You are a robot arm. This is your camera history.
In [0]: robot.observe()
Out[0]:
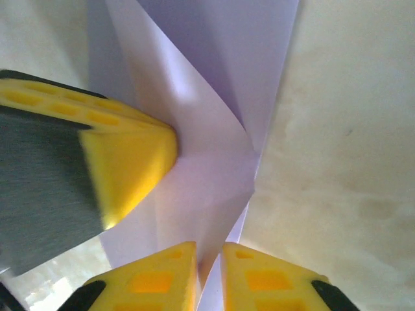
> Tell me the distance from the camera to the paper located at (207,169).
Roughly 10.1 centimetres.
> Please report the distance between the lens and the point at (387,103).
Roughly 6.4 centimetres.
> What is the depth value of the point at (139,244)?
Roughly 14.3 centimetres.
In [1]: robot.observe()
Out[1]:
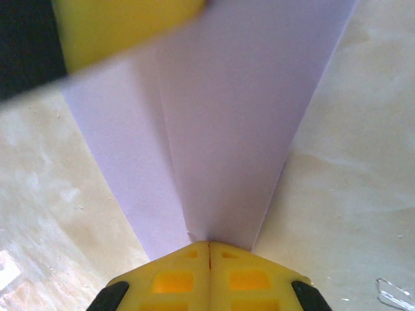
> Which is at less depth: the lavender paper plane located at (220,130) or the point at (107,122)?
The lavender paper plane located at (220,130).
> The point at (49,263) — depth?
Roughly 15.6 centimetres.
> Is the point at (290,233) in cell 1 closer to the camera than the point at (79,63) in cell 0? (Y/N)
Y.
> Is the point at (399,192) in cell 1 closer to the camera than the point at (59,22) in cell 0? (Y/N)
Y.
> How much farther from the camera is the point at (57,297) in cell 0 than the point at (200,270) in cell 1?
17.7 centimetres.
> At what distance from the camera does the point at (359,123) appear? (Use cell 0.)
Roughly 6.9 centimetres.
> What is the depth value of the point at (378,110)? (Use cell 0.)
Roughly 6.6 centimetres.
